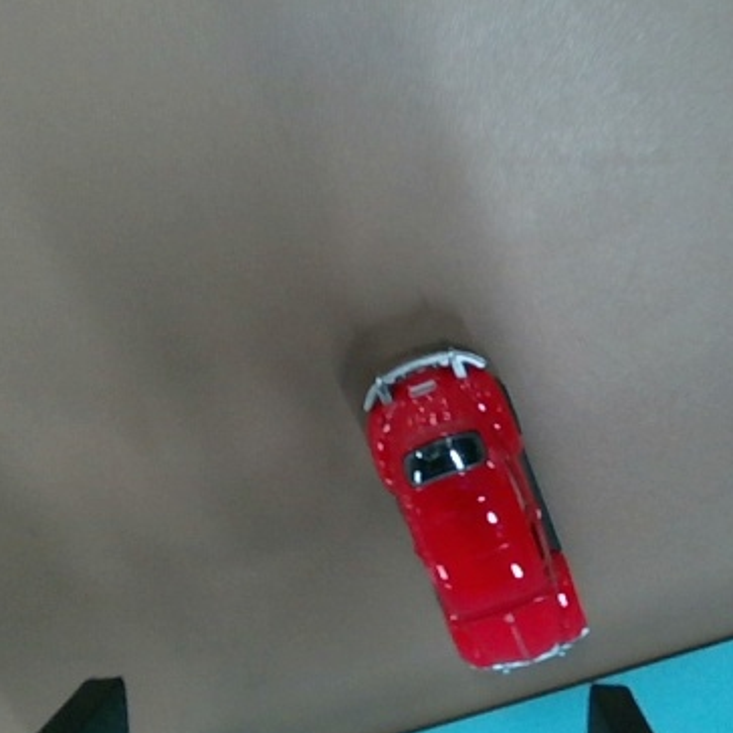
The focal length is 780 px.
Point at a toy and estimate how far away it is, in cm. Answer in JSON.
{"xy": [445, 441], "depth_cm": 22.6}
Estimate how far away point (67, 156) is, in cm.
22.9
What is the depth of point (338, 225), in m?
0.235
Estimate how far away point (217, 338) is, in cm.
24.7
